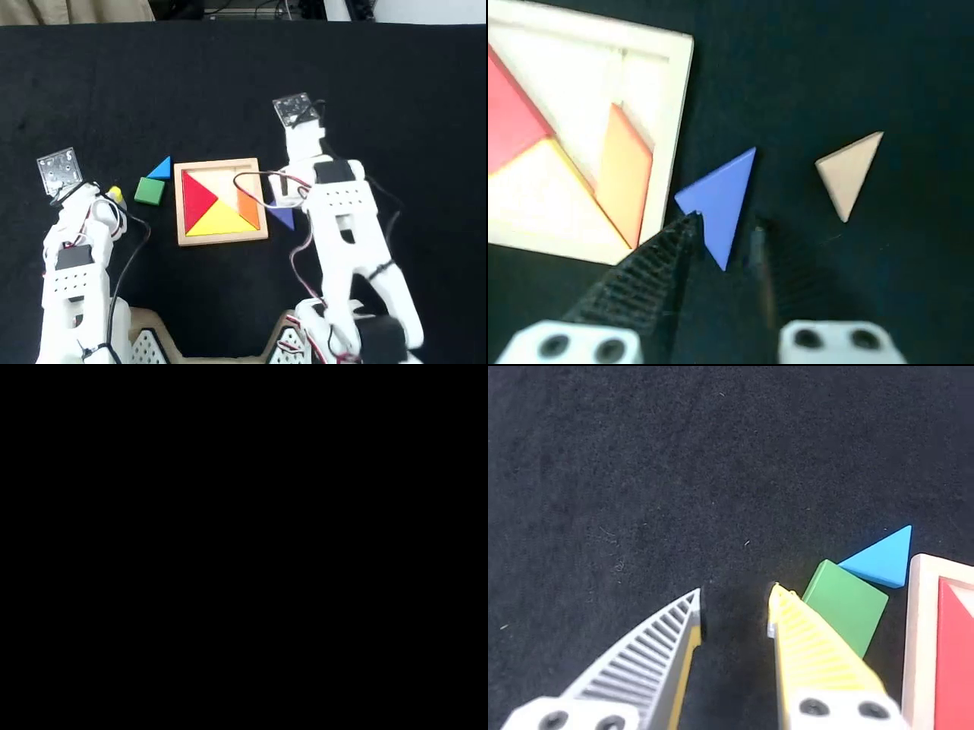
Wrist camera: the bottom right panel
viewer distance to pixel [878, 426] ... 0.205 m
range to the green square at [845, 605] ... 0.160 m
nearer item, pixel [798, 393] vs pixel [527, 665] ... pixel [527, 665]
pixel [943, 418] depth value ... 0.213 m
distance from camera to pixel [599, 388] ... 0.192 m
foreground pick, pixel [608, 475] vs pixel [616, 698] ... pixel [616, 698]
